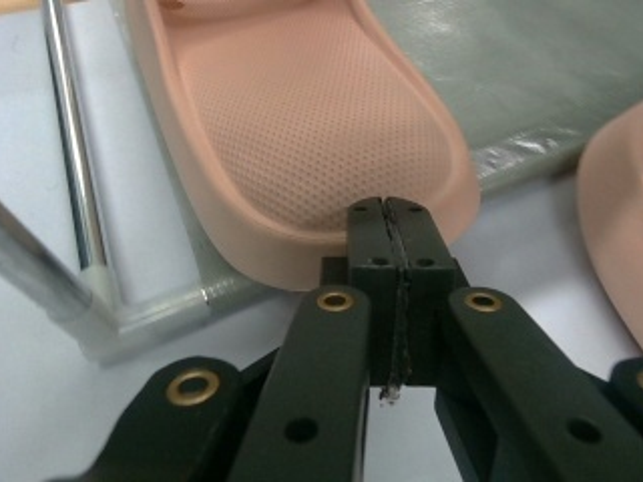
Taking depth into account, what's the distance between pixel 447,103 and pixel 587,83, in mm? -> 71
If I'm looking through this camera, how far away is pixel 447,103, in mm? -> 191
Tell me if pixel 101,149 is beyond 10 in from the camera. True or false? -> False.
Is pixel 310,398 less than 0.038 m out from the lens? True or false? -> False.
